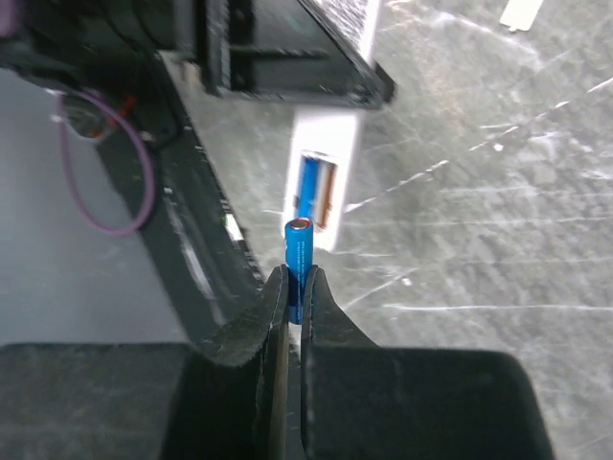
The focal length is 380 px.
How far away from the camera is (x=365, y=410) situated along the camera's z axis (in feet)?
0.099

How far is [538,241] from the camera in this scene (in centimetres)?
31.8

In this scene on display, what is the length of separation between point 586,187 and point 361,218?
0.187 m

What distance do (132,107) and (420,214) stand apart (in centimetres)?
33.0

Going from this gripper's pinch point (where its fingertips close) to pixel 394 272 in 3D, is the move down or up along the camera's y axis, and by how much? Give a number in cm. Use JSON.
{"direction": "down", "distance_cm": 2.4}

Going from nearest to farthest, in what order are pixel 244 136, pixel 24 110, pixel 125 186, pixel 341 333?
pixel 341 333 < pixel 244 136 < pixel 125 186 < pixel 24 110

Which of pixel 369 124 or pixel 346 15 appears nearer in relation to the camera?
pixel 346 15

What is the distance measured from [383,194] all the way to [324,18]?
197mm

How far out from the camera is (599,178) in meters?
0.301

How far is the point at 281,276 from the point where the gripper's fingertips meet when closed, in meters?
0.022

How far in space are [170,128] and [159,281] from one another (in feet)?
0.568

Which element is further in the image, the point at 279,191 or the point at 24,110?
the point at 24,110

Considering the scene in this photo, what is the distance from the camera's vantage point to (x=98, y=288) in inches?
18.36

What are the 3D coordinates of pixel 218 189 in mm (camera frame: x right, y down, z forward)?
(-102, -42, 405)

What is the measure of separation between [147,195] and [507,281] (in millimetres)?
373

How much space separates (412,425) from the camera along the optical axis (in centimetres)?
2.9

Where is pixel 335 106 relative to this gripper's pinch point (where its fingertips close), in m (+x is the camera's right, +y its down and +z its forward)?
(0.017, -0.081, 0.045)

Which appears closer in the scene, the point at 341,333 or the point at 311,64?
the point at 341,333

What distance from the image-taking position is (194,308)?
42.4cm

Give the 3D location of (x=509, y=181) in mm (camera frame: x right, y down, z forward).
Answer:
(167, -40, 320)

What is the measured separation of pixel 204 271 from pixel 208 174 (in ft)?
0.349

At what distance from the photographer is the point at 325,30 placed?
179 millimetres

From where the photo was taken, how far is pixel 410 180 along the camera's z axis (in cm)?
34.5

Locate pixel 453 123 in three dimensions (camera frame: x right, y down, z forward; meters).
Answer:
(0.123, -0.092, 0.330)

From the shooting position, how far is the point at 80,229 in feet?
1.526

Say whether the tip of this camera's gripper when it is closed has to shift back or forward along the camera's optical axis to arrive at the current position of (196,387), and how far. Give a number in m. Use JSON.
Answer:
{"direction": "back", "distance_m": 0.114}

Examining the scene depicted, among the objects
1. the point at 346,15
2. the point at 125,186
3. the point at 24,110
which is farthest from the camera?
the point at 24,110
